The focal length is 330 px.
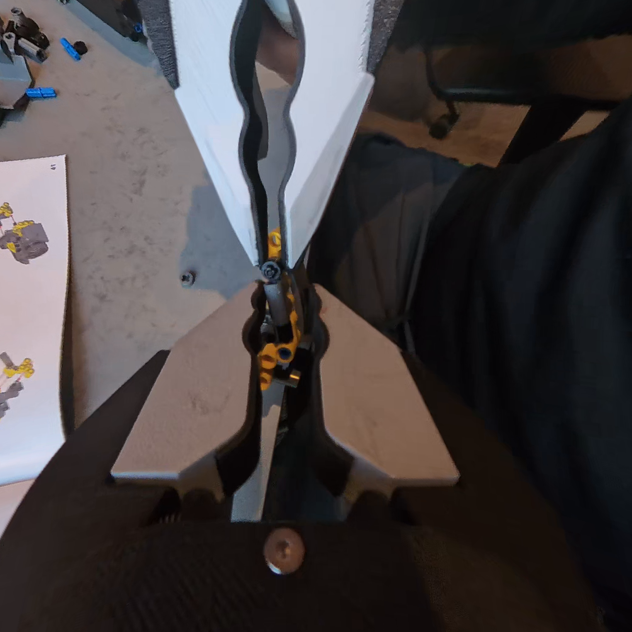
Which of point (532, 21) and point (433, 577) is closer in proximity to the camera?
point (433, 577)

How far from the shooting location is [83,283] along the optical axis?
0.565 ft

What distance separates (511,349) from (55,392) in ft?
0.80

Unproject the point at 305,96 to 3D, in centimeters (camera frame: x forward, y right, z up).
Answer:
(10.3, -0.4, 6.7)

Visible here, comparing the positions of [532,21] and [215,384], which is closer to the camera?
[215,384]

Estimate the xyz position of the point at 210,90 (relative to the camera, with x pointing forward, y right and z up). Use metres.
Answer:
(0.105, -0.034, 0.072)

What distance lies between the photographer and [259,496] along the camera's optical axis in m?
0.16

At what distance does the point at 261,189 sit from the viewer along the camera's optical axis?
0.12 metres

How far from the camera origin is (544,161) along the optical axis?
248 millimetres

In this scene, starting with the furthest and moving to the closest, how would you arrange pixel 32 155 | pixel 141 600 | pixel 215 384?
pixel 32 155 → pixel 215 384 → pixel 141 600

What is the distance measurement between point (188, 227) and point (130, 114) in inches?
3.68

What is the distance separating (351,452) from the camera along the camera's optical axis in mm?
69

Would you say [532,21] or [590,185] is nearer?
[590,185]

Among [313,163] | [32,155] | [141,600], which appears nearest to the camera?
[141,600]

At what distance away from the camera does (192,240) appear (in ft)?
0.62

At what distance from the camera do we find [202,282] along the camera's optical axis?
0.18 meters

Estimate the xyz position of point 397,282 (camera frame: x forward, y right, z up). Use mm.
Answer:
(297, 68, 29)

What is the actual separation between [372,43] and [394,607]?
0.13m

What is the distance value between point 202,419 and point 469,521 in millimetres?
54

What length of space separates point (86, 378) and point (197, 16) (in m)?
0.16

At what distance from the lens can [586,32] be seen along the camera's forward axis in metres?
0.25

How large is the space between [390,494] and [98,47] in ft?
1.05

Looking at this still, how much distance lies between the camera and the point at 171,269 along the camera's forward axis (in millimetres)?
183
